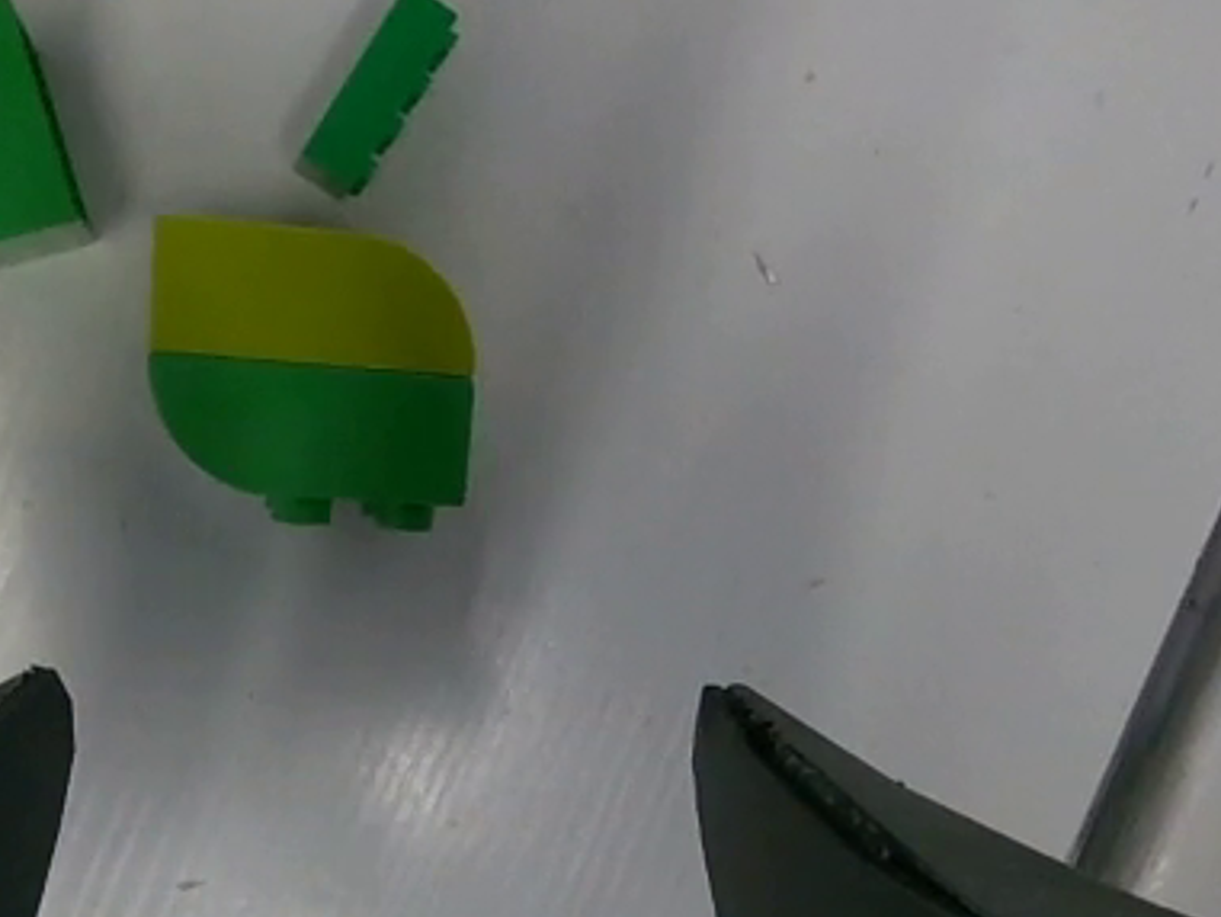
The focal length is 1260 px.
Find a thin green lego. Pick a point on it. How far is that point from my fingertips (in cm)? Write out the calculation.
Where the fingertips would meet: at (378, 705), depth ≈ 14.9 cm
Thin green lego: at (376, 91), depth ≈ 19.4 cm
Ahead = object depth - fingertip depth = 19.4 - 14.9 = 4.5 cm
Right of the fingertips ≈ -0.2 cm
Down from the fingertips ≈ -8.9 cm
Total distance = √(ahead² + right² + down²) = √(4.5² + (-0.2)² + (-8.9)²) = 10.0 cm
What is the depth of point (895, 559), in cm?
23.6
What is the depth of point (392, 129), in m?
0.195
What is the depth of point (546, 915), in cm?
23.4
